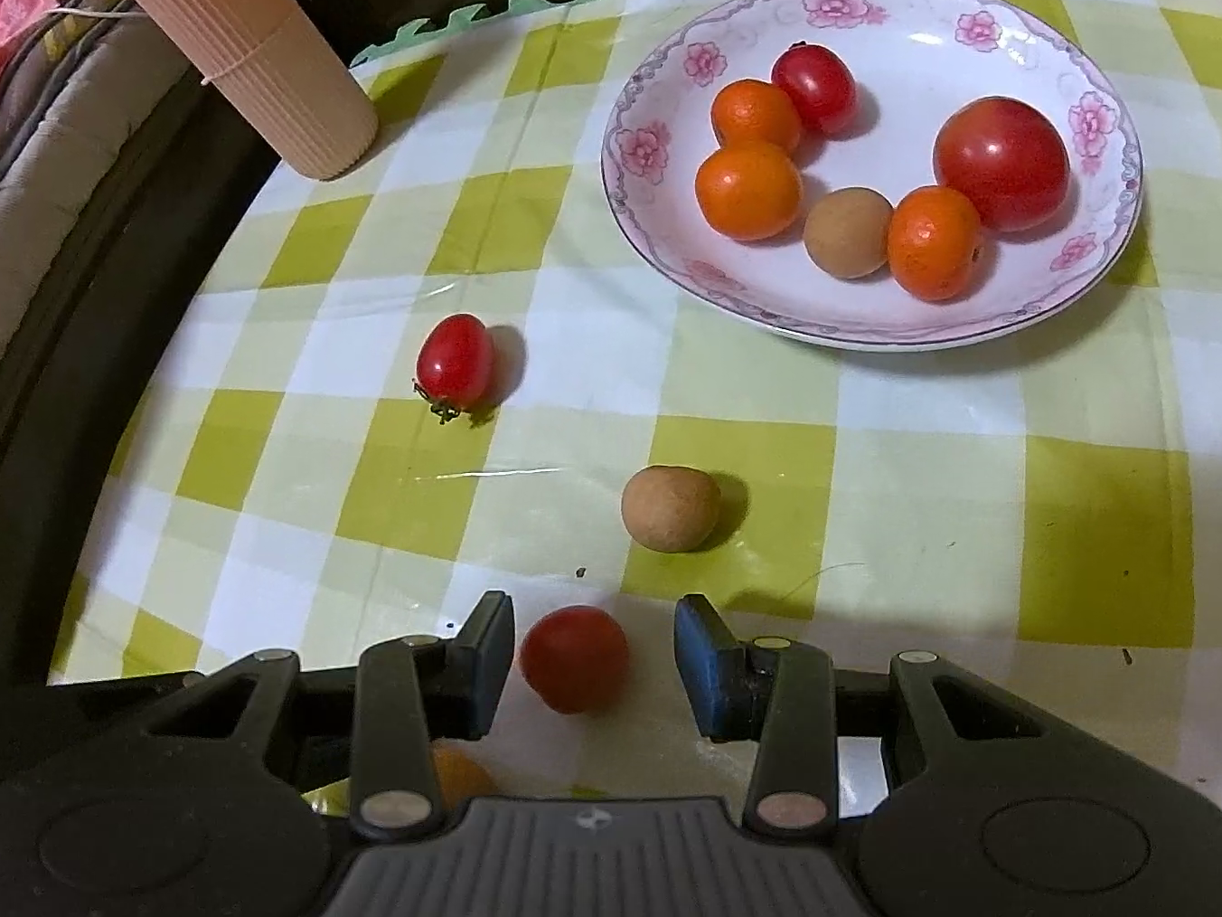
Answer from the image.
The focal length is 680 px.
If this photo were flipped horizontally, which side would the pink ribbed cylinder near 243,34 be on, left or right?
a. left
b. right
b
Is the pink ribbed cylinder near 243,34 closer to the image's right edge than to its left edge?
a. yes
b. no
b
